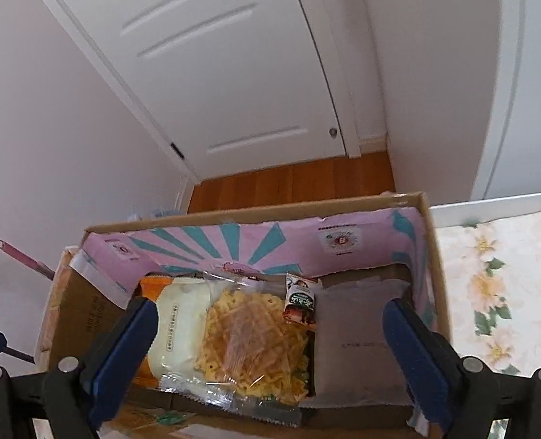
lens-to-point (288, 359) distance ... 20.3cm
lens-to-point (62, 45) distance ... 75.4cm
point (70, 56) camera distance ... 79.9cm
